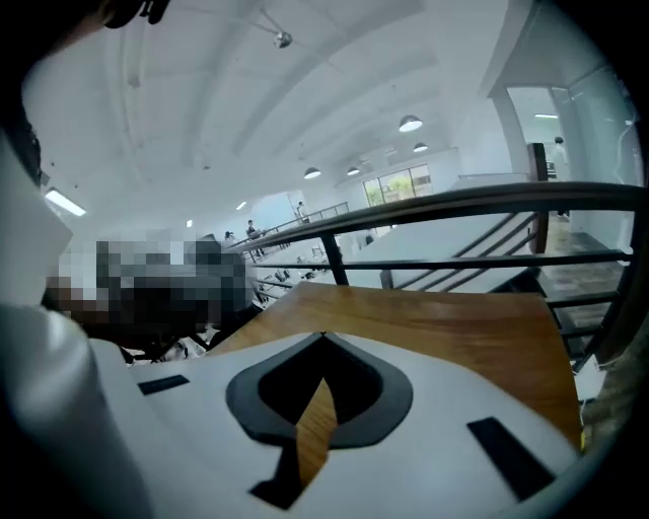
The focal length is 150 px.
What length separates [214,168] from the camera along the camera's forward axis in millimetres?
3592

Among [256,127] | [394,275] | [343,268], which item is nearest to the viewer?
[343,268]

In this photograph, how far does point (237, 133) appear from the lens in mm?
2946

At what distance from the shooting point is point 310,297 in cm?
70.1

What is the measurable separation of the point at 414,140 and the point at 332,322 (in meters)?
6.78

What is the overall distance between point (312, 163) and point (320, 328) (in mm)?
6620

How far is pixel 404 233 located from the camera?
191.5cm

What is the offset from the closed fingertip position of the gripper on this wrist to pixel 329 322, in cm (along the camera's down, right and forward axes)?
(16.6, 3.2, 39.4)

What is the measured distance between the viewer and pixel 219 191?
429.0 cm

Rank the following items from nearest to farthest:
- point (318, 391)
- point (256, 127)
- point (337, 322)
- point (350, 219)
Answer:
point (318, 391), point (337, 322), point (350, 219), point (256, 127)

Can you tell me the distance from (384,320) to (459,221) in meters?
1.81

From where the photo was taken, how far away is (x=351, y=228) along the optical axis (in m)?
0.61

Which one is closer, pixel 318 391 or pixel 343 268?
pixel 318 391

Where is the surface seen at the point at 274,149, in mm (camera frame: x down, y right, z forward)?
(-3530, -1531, 4234)

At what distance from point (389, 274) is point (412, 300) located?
1988mm

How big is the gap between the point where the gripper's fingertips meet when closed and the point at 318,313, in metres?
0.49

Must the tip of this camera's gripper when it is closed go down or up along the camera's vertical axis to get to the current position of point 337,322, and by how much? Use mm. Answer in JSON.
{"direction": "down", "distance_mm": 161}

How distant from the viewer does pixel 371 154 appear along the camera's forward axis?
5.41 meters

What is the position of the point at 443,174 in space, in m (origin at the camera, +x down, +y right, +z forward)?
(-3.260, 4.734, 4.595)

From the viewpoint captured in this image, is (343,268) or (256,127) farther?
(256,127)

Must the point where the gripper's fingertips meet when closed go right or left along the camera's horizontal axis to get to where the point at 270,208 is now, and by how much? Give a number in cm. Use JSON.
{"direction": "left", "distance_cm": 211.2}

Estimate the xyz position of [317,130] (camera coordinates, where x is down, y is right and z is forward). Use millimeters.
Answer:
(-3932, -117, 3889)

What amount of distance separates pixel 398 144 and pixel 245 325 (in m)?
6.96

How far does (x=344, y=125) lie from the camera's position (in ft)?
12.68

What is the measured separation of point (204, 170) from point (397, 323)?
214.37 inches

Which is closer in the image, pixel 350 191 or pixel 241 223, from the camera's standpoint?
pixel 241 223

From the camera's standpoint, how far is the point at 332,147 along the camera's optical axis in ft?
16.41
